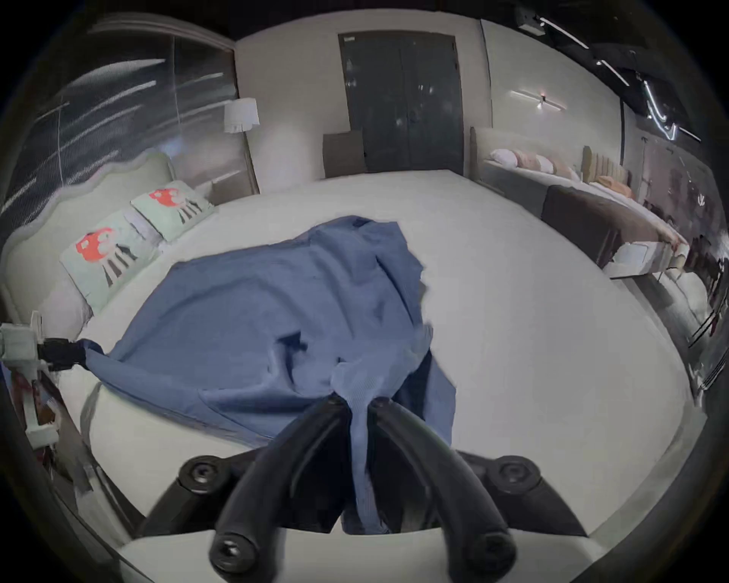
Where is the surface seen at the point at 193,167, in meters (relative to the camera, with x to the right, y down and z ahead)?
(-1.575, -1.145, 1.342)

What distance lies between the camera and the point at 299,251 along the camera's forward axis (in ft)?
1.288

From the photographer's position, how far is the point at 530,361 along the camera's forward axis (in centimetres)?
18.1

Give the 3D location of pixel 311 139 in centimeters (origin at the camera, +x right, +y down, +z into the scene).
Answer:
(-65.9, -189.0, 217.2)

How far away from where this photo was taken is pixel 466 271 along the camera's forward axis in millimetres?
309

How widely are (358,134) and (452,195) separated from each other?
1.421 m

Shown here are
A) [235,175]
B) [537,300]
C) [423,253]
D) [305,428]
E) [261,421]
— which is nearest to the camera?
[305,428]

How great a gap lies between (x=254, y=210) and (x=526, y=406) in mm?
1030

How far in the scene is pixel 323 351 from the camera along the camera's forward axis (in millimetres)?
213

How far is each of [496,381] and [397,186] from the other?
82.3 centimetres

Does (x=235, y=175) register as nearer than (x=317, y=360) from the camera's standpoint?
No

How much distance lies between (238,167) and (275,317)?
2741 mm

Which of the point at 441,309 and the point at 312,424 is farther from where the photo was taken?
the point at 441,309

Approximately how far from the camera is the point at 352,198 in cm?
70.8

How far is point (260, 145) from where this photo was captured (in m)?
2.127

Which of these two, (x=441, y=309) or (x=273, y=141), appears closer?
(x=441, y=309)

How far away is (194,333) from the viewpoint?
0.254 metres

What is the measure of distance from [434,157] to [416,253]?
2.755m

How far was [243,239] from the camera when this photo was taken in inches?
20.99

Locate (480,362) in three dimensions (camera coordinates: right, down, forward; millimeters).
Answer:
(118, 71, 193)

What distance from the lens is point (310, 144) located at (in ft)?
7.258

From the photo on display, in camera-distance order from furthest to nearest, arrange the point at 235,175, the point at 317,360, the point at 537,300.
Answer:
the point at 235,175, the point at 537,300, the point at 317,360

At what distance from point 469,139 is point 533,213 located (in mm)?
1559
